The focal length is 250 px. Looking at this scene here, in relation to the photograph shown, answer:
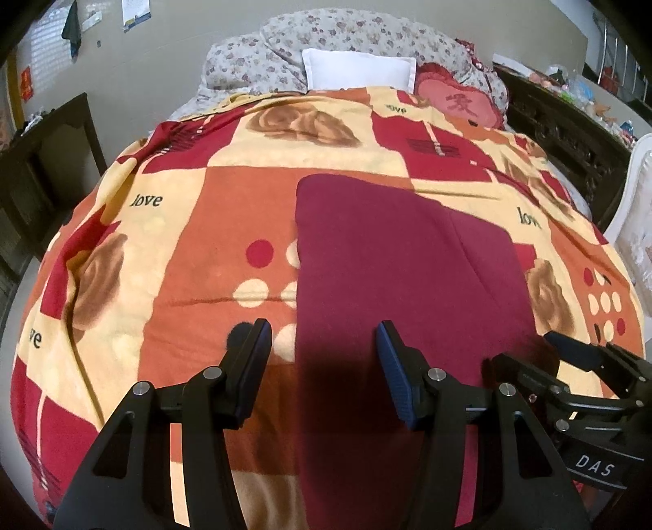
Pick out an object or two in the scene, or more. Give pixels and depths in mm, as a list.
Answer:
- pillow [359, 73]: 655 mm

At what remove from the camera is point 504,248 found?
0.172 meters

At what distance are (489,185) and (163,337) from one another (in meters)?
0.413

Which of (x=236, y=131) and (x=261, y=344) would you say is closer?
(x=261, y=344)

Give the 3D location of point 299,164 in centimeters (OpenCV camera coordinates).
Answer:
(-2.7, -12.2, 28.3)

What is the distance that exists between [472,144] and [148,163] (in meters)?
0.642

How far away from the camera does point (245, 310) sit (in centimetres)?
19.9

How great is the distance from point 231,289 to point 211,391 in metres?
0.149

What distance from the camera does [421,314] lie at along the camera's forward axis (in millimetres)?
134

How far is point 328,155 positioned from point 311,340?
0.786 feet

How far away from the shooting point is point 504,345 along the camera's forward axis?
12.3cm

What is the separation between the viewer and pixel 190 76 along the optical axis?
0.874m

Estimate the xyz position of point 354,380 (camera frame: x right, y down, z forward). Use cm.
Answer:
(1.6, 5.7, 11.5)

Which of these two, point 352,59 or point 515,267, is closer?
point 515,267

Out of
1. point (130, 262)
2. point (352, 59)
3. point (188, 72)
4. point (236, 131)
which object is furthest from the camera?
point (188, 72)

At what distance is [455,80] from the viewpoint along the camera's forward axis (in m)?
0.720

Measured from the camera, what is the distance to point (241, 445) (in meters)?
0.134

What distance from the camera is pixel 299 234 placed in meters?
0.174
